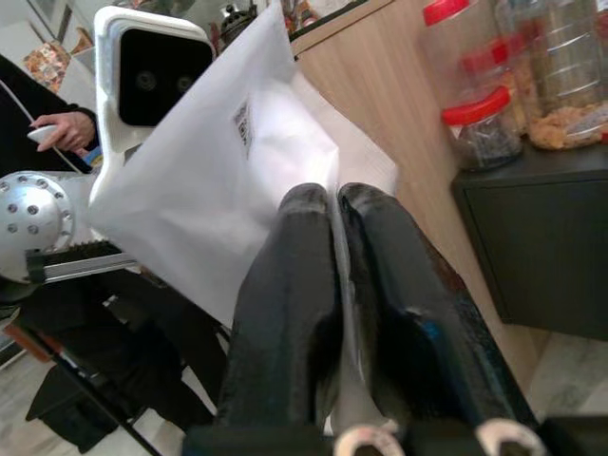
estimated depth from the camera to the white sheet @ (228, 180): 4.0 in
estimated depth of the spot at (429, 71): 24.7 in
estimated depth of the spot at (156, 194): 3.0 in
